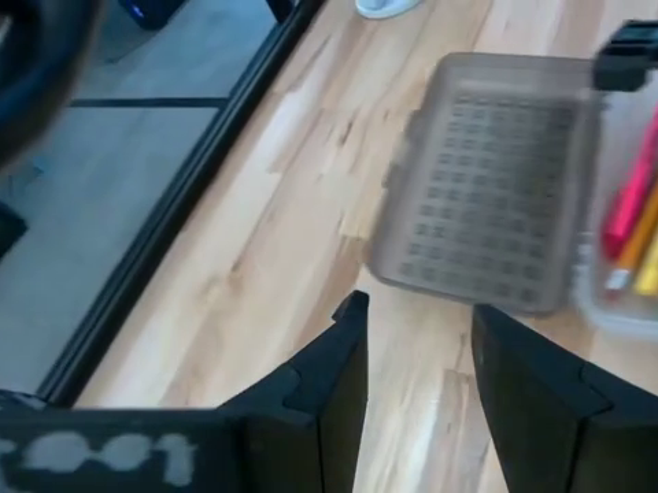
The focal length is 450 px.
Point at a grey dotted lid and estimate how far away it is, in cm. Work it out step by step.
Location: (488, 180)
Edge pixels: (397, 152), (586, 194)
Span in pixels = √((586 − 397)² + (194 − 152)²) = 194 px
Actual span ≈ 16.5 cm
Distance from the camera = focal length × actual span ÷ span in pixels = 450 × 16.5 ÷ 194 = 38.3 cm
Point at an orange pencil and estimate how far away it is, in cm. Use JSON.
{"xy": [638, 241], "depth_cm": 28.7}
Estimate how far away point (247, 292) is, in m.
0.391
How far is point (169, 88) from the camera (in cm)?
250.2
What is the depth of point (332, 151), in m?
0.443
